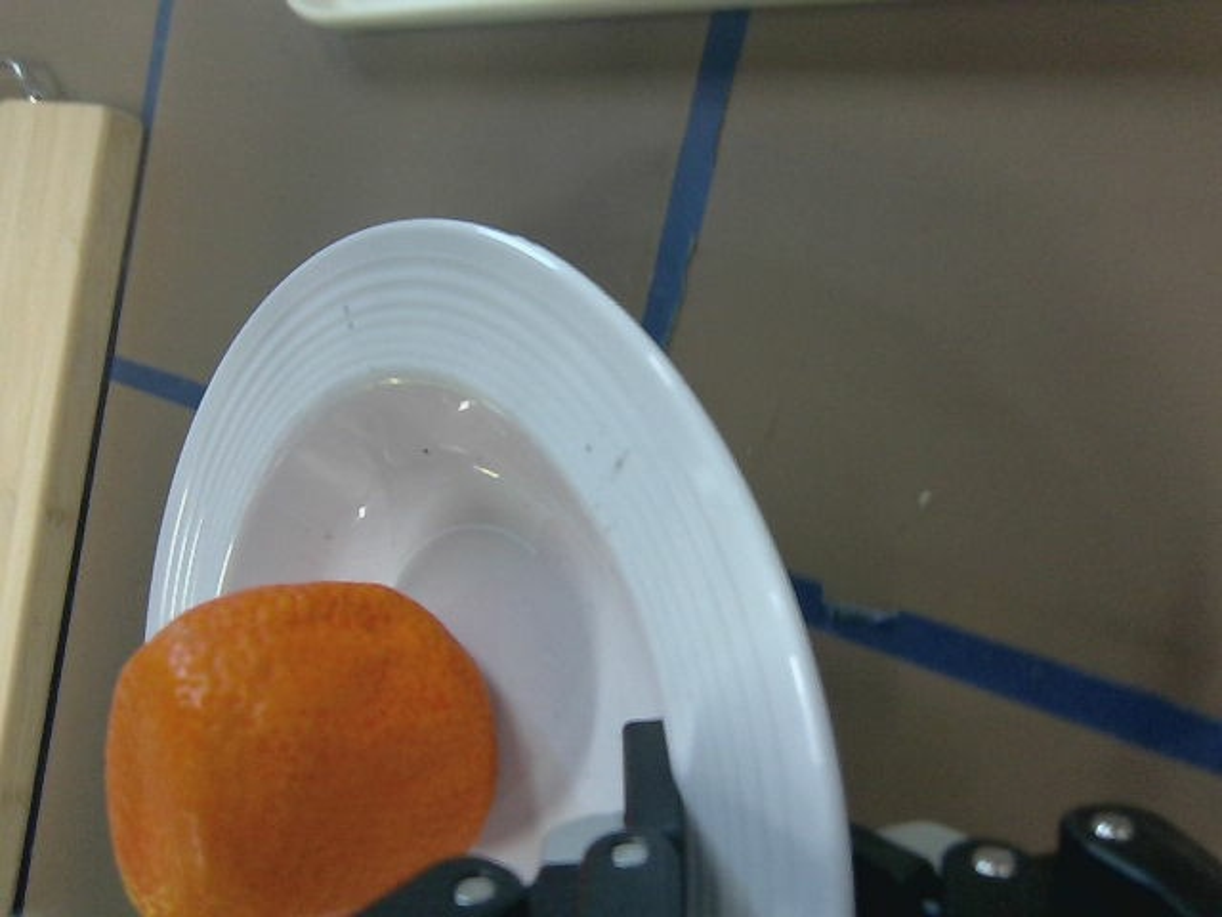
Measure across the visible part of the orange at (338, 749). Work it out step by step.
Actual size ~ 7.9 cm
Edge pixels: (107, 749), (495, 749)
Size in the image = 495 - 107 = 388 px
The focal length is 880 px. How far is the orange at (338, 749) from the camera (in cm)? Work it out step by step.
Depth = focal length * actual size / size in the image = 880 * 7.9 / 388 = 17.9 cm
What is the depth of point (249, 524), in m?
0.226
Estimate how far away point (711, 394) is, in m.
0.238
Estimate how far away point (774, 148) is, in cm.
23.0
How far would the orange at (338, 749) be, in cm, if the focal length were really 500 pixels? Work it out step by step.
Depth = focal length * actual size / size in the image = 500 * 7.9 / 388 = 10.2 cm
